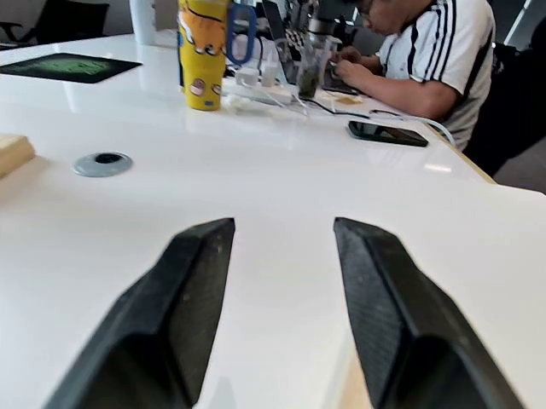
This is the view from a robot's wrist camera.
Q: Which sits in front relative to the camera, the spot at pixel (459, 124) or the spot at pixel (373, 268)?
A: the spot at pixel (373, 268)
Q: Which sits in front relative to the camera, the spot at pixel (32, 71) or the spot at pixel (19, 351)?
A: the spot at pixel (19, 351)
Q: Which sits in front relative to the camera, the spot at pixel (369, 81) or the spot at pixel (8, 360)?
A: the spot at pixel (8, 360)
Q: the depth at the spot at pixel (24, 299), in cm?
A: 16.1 cm
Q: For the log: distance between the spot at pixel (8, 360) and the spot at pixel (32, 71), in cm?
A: 71.9 cm
